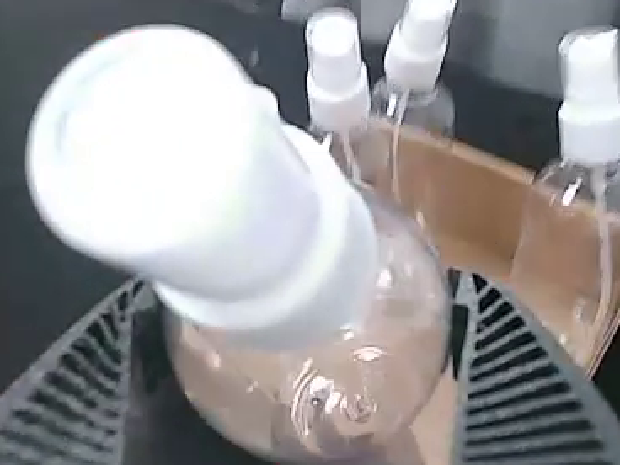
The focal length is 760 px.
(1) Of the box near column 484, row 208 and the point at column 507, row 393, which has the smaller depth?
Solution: The point at column 507, row 393.
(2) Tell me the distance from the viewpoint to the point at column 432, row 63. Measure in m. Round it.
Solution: About 0.32 m.
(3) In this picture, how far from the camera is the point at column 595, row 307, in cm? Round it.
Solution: About 31 cm.
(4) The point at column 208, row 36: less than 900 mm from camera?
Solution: Yes.
